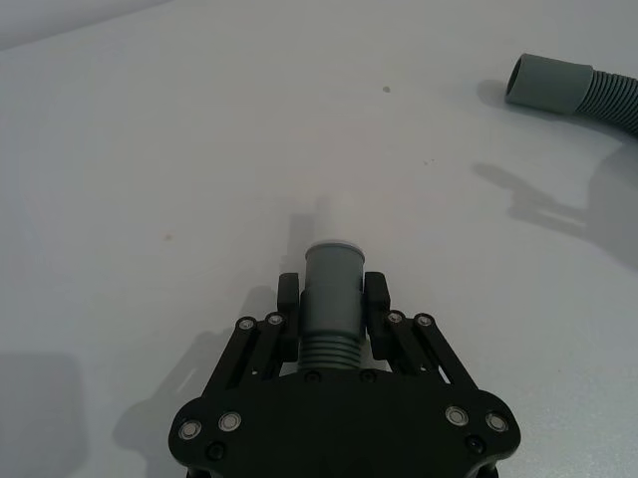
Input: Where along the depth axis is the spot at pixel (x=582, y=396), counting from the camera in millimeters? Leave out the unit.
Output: 158
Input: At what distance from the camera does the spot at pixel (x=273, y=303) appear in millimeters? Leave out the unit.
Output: 177
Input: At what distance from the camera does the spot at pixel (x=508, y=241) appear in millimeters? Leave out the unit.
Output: 198
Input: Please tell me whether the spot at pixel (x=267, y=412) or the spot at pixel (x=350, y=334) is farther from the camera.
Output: spot at pixel (x=350, y=334)
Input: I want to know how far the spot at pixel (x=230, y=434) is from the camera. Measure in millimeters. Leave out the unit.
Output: 96
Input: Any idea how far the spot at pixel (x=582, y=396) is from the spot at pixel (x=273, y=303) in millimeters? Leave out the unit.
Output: 134
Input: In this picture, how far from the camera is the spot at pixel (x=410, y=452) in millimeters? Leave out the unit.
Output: 95
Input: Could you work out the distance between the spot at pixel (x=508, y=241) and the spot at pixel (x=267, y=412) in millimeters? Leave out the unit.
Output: 151
